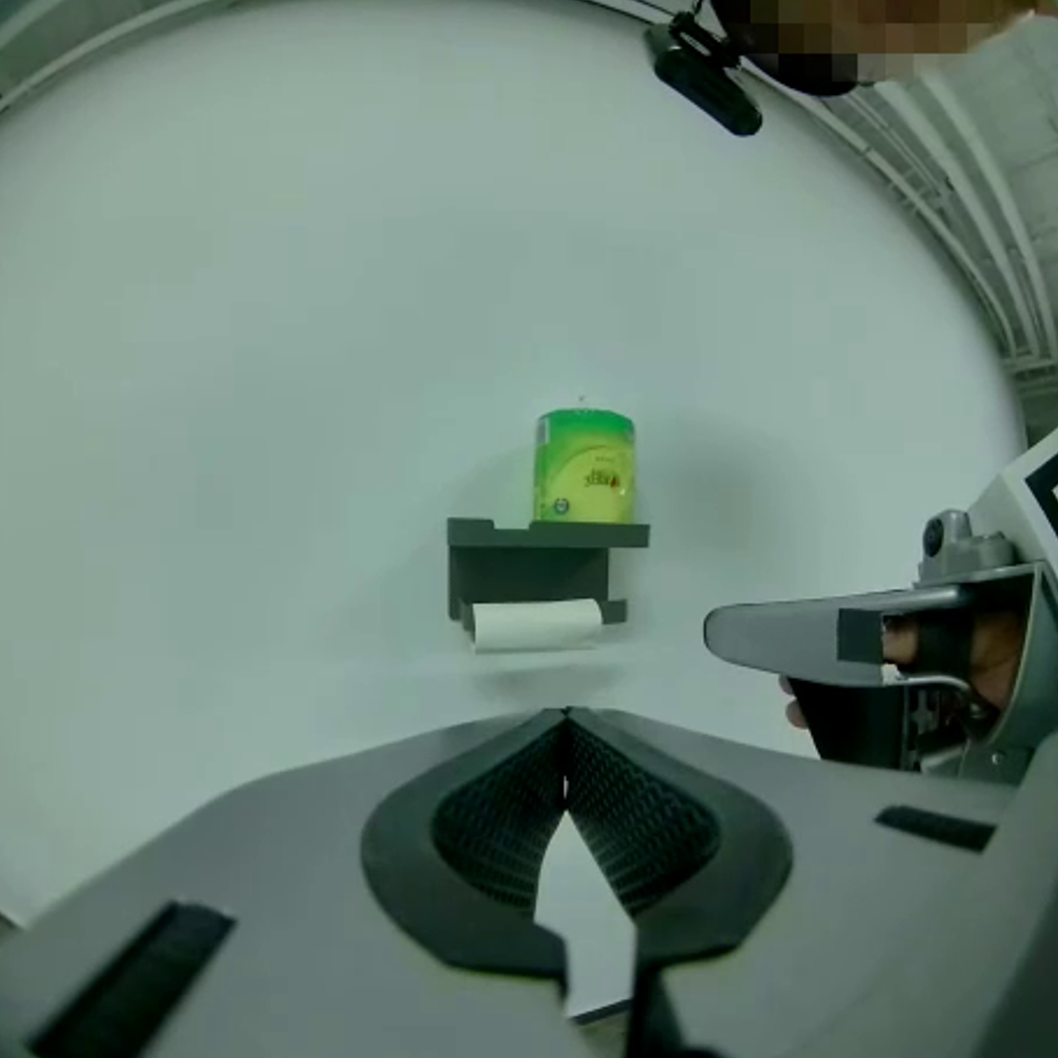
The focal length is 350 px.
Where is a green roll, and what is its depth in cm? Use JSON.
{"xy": [586, 469], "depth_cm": 27.7}
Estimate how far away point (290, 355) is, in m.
0.278
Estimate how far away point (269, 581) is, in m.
0.272
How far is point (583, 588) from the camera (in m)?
0.369
